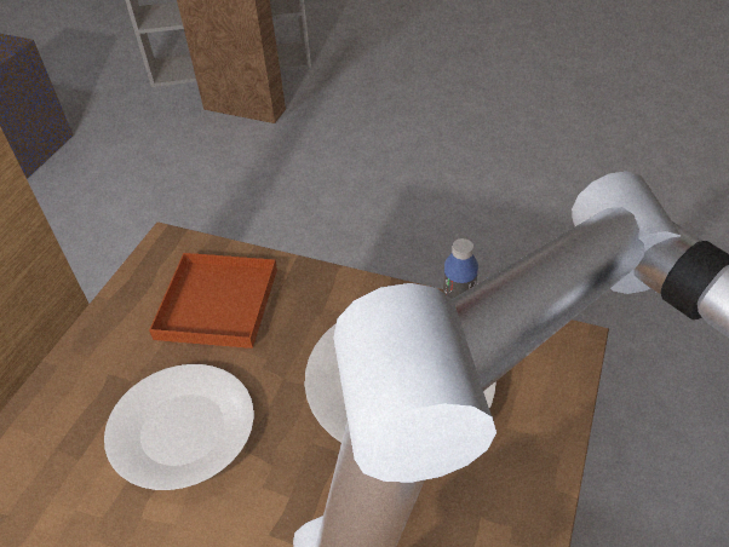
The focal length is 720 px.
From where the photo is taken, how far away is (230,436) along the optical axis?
972 mm

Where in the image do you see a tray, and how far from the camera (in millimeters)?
(214, 300), 1154 millimeters

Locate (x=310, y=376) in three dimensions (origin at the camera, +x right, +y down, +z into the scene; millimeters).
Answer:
(-76, 146, 1019)

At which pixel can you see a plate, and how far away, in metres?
(178, 426), 0.994 metres

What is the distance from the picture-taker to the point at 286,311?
1135mm

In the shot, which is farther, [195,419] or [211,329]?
[211,329]

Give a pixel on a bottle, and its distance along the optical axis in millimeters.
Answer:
[460, 269], 1043 millimeters

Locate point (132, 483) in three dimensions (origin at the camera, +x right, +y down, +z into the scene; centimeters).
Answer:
(-29.2, 26.6, 92.2)

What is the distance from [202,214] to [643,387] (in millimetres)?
1487

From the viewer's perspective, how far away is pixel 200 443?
97.4 cm

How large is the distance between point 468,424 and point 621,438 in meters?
1.520

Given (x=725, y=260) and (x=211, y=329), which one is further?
(x=211, y=329)

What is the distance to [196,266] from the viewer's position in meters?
1.208

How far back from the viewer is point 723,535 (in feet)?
5.228

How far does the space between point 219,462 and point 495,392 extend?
0.388m

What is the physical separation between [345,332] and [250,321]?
2.222 ft

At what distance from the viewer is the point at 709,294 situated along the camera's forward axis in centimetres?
63.8

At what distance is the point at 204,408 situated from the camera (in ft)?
3.323

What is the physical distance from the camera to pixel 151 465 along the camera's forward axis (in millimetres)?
952
